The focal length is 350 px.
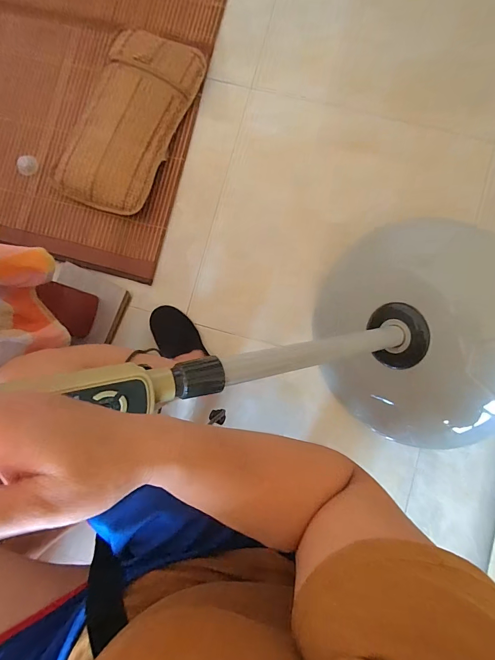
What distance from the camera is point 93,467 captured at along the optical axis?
0.579 feet

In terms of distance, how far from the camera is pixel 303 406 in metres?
0.788

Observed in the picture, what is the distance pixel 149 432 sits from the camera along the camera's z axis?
8.08 inches

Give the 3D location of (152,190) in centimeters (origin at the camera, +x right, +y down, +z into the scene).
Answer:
(-22.7, -33.5, 84.8)

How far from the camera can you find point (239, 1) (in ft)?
2.873

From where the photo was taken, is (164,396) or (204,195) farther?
(204,195)

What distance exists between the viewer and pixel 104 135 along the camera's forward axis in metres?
0.829

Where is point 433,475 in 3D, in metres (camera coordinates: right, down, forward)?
(0.422, 0.331, 0.801)

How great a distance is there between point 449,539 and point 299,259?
72.3 cm

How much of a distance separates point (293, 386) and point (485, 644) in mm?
652

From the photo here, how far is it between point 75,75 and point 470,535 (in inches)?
56.09

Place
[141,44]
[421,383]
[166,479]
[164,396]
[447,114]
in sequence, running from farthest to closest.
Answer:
[447,114] → [141,44] → [421,383] → [164,396] → [166,479]

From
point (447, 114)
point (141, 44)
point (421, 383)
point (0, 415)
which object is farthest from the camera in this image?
point (447, 114)

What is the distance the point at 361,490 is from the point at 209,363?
214 mm

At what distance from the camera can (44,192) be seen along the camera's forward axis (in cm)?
86.1

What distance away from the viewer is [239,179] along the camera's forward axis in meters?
0.859

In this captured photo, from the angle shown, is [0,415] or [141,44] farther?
[141,44]

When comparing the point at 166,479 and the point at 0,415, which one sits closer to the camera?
the point at 0,415

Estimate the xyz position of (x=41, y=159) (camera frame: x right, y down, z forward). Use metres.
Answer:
(-0.509, -0.421, 0.872)

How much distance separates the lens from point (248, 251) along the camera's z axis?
84.9 centimetres

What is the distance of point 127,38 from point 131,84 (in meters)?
0.111

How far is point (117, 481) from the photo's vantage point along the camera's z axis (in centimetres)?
18.5

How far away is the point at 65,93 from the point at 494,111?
110.8 centimetres
